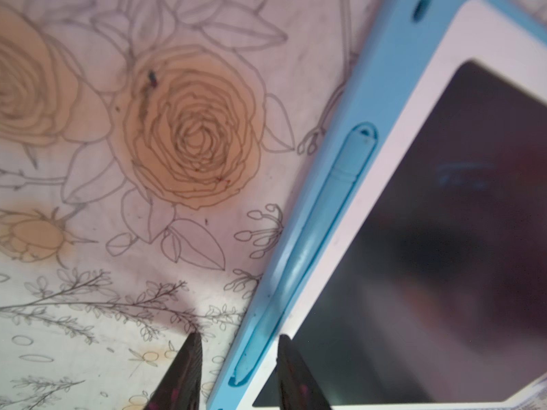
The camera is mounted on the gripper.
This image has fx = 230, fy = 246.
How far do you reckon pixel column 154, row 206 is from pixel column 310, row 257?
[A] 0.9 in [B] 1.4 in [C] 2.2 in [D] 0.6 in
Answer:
C
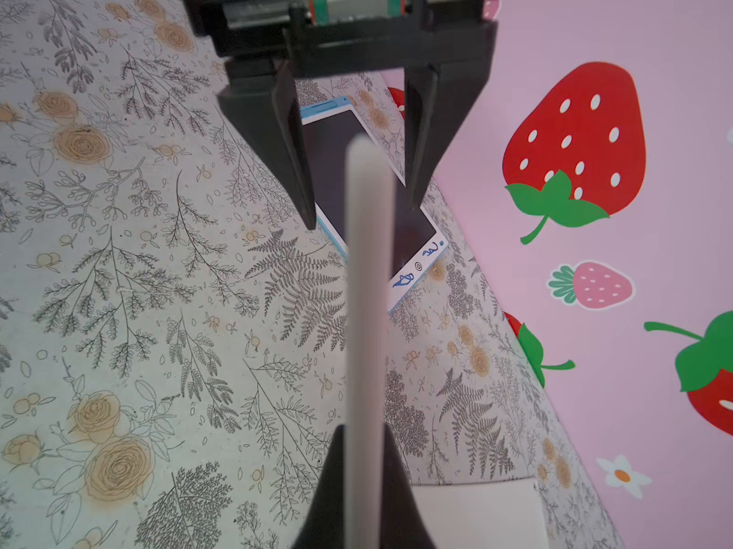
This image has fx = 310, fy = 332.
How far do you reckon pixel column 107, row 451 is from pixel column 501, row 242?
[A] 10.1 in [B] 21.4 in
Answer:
B
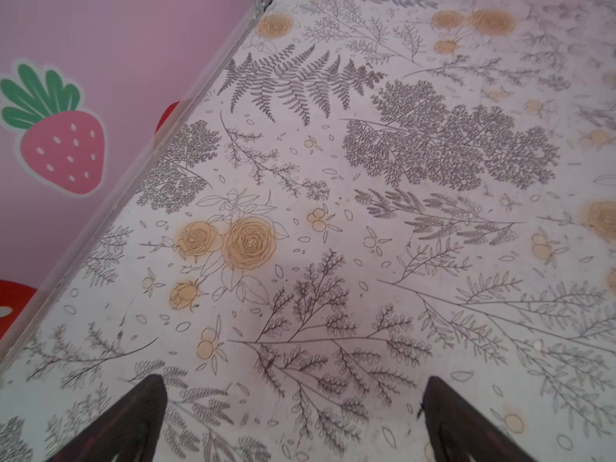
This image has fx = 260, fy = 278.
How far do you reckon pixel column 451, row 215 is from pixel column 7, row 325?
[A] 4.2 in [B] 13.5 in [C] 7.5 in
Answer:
B
